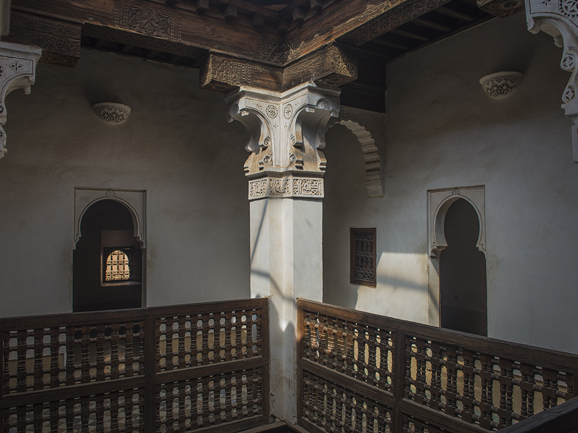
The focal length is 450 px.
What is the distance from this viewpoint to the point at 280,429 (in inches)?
182

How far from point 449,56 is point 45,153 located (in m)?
5.70

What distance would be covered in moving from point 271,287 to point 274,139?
1.62 m

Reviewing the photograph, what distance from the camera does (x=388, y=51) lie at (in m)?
6.69

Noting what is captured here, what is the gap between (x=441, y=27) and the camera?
558 cm

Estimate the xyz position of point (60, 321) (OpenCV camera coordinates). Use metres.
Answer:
(-1.89, 0.87, 3.70)

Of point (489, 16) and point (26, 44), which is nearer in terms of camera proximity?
point (26, 44)

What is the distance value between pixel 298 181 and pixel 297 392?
2216 mm

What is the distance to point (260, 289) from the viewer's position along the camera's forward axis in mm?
4984

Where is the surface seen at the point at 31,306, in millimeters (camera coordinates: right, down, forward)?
(-3460, 1214, 6021)

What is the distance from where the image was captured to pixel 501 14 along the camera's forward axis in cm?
321

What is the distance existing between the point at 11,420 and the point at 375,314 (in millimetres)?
3928

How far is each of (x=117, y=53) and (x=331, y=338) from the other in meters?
5.13

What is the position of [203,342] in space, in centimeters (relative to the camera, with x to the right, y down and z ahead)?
(-82, 122, 433)

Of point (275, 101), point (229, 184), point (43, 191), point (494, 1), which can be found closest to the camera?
point (494, 1)

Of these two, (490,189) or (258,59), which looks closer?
(258,59)

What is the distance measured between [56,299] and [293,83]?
4.38 metres

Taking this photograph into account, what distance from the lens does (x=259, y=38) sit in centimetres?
475

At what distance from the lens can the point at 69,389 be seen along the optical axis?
146 inches

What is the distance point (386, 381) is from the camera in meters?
3.68

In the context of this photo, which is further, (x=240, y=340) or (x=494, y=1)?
(x=240, y=340)

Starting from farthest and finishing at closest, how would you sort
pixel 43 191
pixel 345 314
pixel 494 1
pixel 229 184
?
pixel 229 184, pixel 43 191, pixel 345 314, pixel 494 1

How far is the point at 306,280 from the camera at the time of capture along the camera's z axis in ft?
16.0
